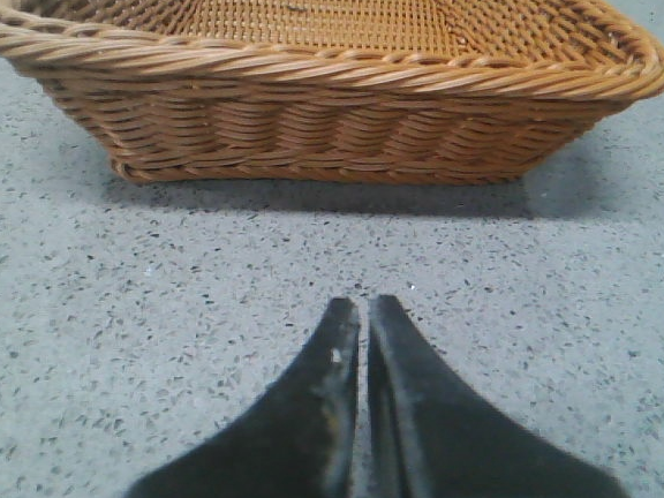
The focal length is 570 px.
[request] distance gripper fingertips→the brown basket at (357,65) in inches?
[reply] 4 in
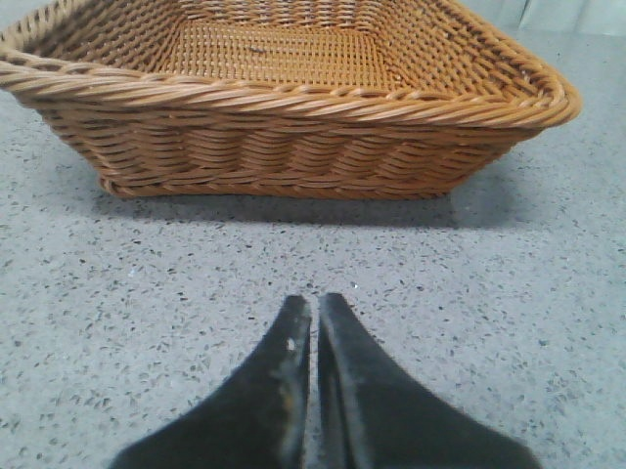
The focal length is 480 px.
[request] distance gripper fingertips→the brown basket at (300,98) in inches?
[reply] 4 in
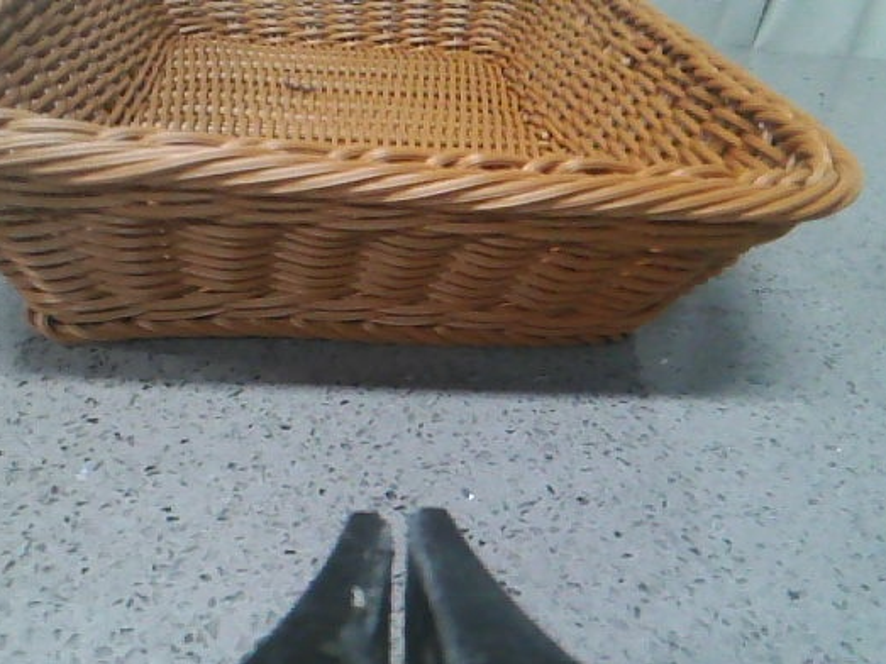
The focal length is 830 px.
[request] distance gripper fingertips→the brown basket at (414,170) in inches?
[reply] 4 in
